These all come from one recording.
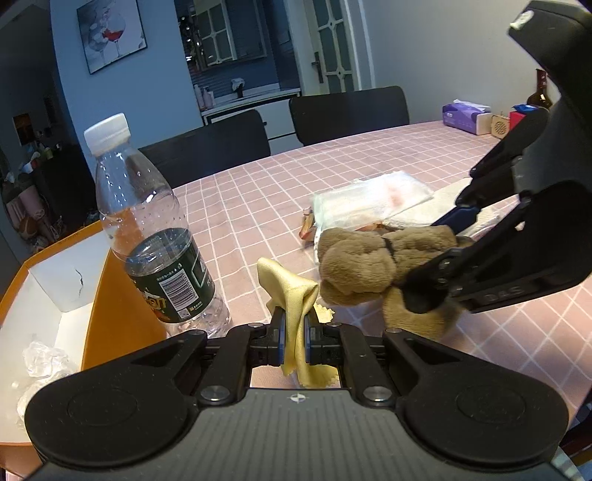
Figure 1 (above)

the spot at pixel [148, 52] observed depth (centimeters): 124.7
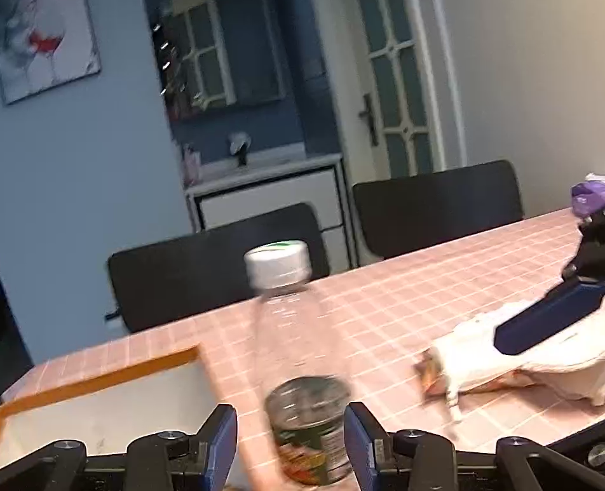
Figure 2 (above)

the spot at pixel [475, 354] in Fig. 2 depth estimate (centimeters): 43.4
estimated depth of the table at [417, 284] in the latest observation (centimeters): 76.2
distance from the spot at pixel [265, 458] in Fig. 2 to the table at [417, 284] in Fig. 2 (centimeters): 43.4
